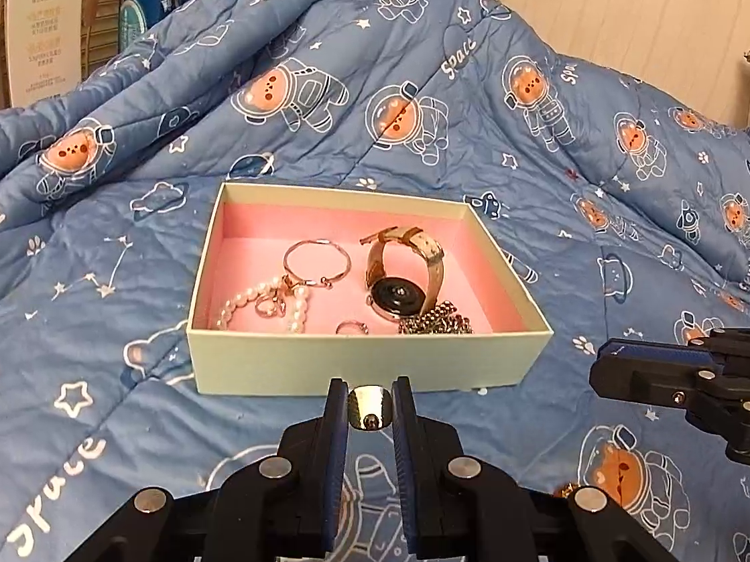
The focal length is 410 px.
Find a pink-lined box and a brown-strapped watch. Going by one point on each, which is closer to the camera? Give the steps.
Pink-lined box: at (256, 357), depth ≈ 18.9 cm
Brown-strapped watch: at (393, 296), depth ≈ 28.6 cm
Comparison: 18.9 < 28.6
Answer: pink-lined box
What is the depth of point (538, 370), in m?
0.267
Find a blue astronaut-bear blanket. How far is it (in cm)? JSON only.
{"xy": [62, 351], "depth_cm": 18.5}
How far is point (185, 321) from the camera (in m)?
0.235
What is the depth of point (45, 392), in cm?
16.2
